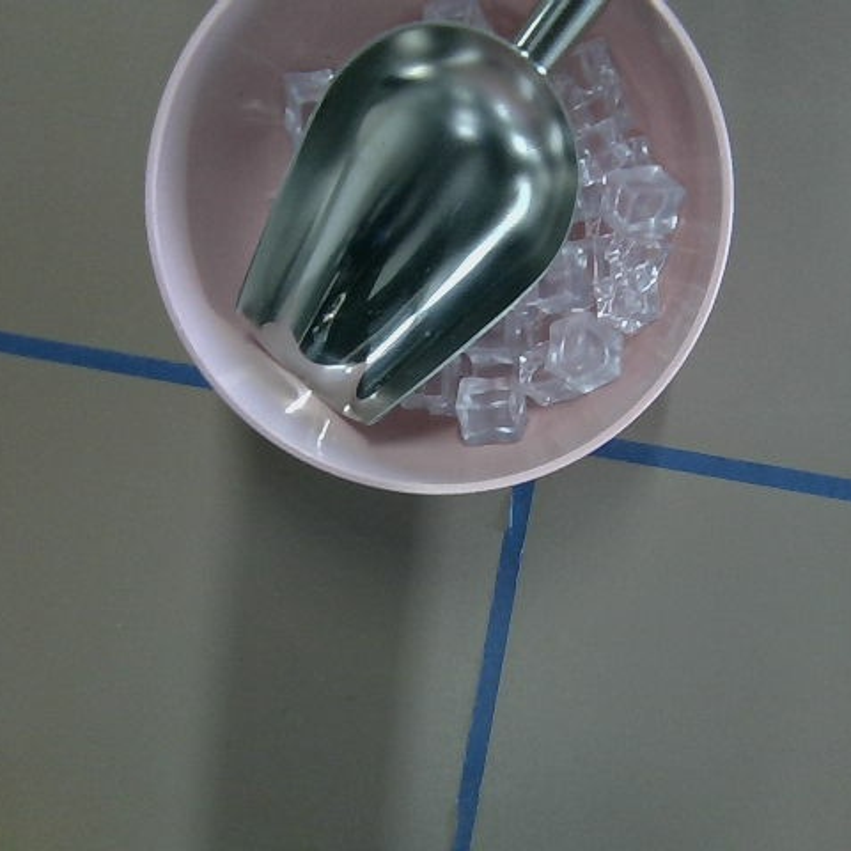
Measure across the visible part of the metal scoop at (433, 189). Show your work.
Physical size ~ 14.3 cm
Edges: (335, 406), (501, 41)
Size in pixels = sqrt((501 - 335)**2 + (406 - 41)**2) = 401 px
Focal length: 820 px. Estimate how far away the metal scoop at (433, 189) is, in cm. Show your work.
Distance = focal length * physical size / size in pixels = 820 * 14.3 / 401 = 29.2 cm
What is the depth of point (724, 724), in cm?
38.2
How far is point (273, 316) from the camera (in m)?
0.309
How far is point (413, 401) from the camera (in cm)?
32.2
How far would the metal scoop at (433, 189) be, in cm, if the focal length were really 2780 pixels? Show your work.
Distance = focal length * physical size / size in pixels = 2780 * 14.3 / 401 = 99.1 cm
